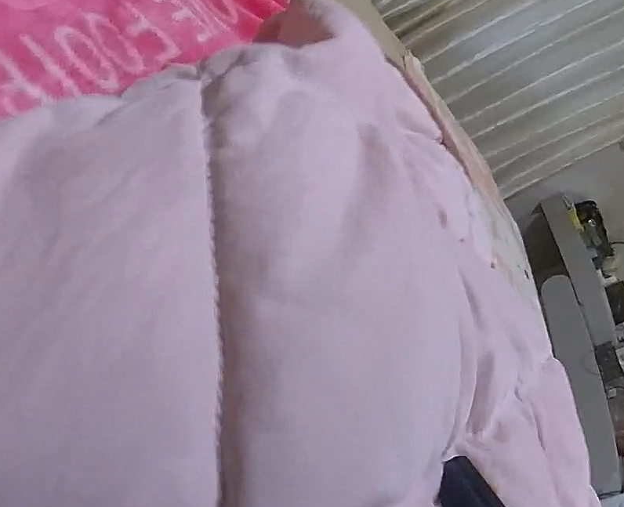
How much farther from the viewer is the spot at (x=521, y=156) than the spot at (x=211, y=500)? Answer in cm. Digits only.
246
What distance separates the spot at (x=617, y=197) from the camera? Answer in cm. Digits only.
256
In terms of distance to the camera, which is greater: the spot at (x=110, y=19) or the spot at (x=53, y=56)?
spot at (x=110, y=19)
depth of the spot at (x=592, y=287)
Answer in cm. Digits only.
202
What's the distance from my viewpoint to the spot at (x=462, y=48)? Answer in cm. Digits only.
227
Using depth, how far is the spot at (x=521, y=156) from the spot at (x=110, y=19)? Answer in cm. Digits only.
268
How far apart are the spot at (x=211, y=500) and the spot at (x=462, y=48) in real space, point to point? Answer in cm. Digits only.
260
